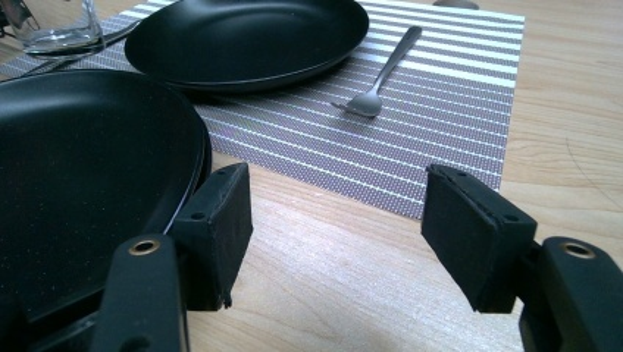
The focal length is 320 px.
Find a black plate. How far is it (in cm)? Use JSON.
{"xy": [213, 46], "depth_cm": 29.9}
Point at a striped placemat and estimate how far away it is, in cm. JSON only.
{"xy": [362, 157], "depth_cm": 19.8}
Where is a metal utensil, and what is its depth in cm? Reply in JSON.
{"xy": [365, 106], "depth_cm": 22.9}
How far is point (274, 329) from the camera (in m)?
0.133
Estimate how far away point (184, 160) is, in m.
0.158
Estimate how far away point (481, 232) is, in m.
0.074
